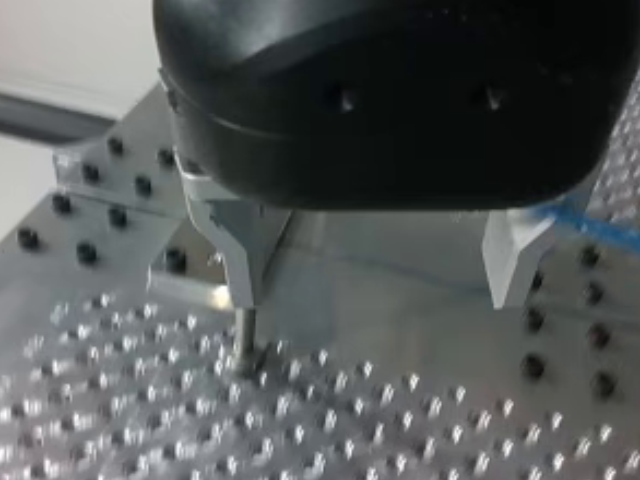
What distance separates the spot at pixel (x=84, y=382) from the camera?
26.2 centimeters.
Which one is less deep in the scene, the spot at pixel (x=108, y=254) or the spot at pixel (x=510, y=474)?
The spot at pixel (x=510, y=474).
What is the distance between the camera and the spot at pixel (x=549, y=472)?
25.5 centimeters.
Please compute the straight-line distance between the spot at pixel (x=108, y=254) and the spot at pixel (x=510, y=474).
20.6 centimeters.
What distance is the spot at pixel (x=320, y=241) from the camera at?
34.8 centimeters.
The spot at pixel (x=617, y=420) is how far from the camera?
27.8 centimeters.
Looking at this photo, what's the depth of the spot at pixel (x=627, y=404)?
28.5 centimeters.
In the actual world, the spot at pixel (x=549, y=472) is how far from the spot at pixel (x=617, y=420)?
4.5 centimeters.
